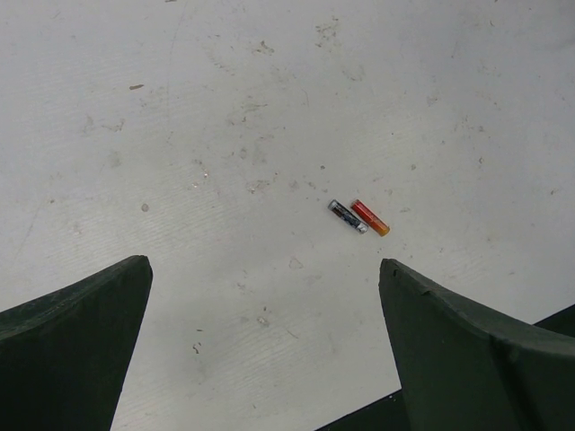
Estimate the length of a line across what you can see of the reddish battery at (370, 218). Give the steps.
Actual size ≈ 4.3 cm
Endpoints: (353, 203), (387, 233)
Apparent size = sqrt((387 - 353)^2 + (233 - 203)^2) = 45 px
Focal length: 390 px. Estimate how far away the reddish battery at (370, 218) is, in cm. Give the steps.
Distance from the camera = focal length * actual size / apparent size = 390 * 4.3 / 45 = 37.3 cm
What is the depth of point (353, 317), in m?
0.363
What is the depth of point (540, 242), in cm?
40.6
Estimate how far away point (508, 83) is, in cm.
41.7
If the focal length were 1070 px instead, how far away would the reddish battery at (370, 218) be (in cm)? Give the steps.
Distance from the camera = focal length * actual size / apparent size = 1070 * 4.3 / 45 = 102.2 cm
